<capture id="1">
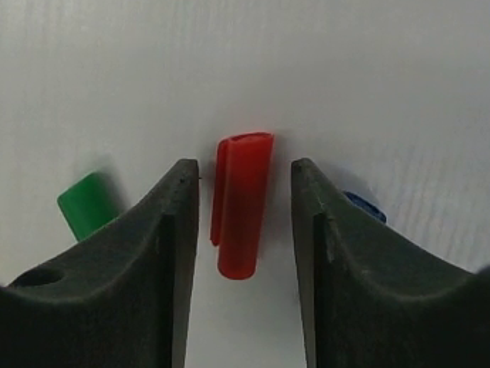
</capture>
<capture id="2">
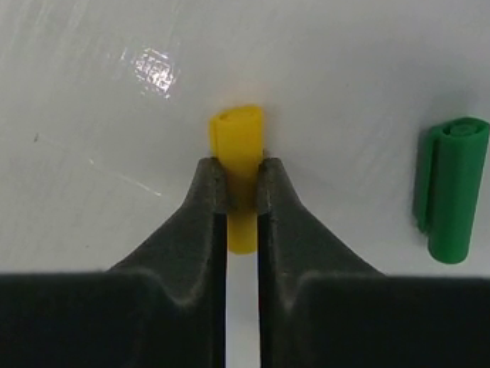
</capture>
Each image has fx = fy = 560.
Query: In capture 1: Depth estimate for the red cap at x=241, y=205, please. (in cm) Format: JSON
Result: {"result_cm": 15.2}
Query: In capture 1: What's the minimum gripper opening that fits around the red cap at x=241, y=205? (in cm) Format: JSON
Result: {"result_cm": 1.4}
